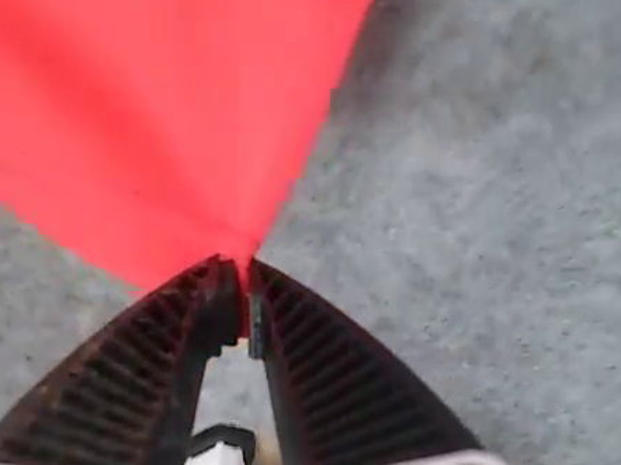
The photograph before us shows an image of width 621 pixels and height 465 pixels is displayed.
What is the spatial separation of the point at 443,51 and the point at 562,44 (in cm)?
3.0

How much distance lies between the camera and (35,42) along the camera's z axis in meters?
0.153

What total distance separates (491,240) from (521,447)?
9.3 cm

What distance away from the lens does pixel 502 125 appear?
0.175 metres

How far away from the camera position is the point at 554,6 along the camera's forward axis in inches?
6.24

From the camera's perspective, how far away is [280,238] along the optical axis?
196 mm

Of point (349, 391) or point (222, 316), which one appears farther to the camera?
point (222, 316)

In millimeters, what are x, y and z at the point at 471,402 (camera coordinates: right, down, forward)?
(56, 59, 232)

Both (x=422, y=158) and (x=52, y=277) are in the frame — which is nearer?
(x=422, y=158)

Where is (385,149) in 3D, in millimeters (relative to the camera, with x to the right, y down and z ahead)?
(21, -23, 179)

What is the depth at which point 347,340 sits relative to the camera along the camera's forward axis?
0.110 m

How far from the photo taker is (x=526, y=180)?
184 mm

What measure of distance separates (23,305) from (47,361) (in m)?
0.025

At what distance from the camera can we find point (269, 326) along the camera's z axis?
0.383 ft

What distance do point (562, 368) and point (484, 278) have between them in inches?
1.88

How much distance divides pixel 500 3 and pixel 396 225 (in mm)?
68

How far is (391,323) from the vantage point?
213mm

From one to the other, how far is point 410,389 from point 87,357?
5.0 cm

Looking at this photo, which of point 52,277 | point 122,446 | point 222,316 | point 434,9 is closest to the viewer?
point 122,446

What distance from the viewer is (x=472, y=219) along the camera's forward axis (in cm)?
19.2

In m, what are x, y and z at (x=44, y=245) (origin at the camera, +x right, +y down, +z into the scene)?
(-0.084, 0.004, 0.198)

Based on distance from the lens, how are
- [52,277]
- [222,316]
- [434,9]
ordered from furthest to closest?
[52,277] > [434,9] > [222,316]

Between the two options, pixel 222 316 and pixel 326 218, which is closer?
pixel 222 316
